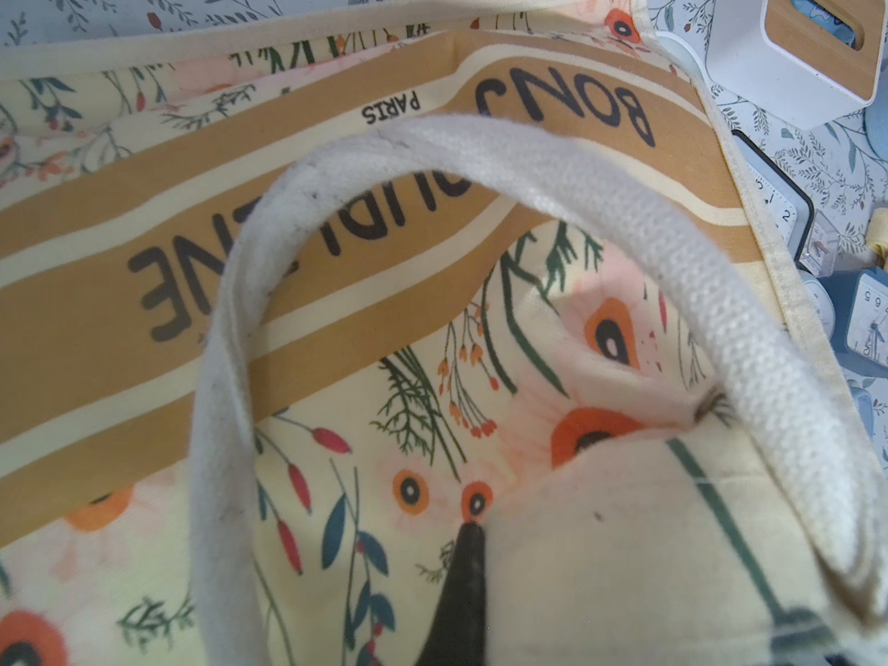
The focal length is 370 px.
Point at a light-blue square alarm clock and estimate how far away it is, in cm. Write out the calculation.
Pixel: (879, 313)
Opposite edges: (867, 268), (885, 377)
Size in the image = sqrt((885 - 867)**2 + (377 - 268)**2) = 110 px
Physical size ~ 12.9 cm
Depth = focal length * physical size / size in the image = 370 * 12.9 / 110 = 43.4 cm
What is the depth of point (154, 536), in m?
0.143
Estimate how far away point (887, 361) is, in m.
0.451
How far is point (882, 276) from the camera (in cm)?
43.8
